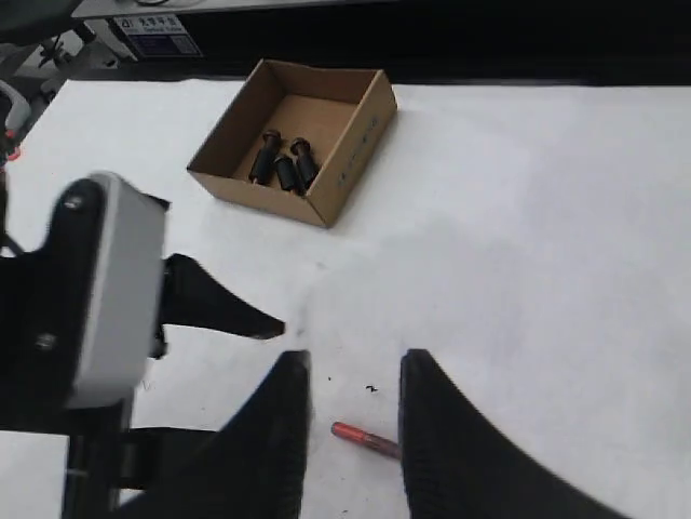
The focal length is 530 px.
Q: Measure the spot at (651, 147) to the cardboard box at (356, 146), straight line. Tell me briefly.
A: It comes to 0.239m.
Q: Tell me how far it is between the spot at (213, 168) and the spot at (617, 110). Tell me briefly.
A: 0.375m or so.
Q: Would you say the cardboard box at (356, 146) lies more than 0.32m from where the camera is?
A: yes
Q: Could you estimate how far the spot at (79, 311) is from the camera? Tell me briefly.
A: Depth: 0.155m.
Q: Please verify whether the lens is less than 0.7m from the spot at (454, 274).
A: yes
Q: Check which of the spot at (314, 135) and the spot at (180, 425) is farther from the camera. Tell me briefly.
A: The spot at (314, 135) is further away.
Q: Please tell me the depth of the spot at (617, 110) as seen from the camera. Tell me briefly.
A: Maybe 0.444m.
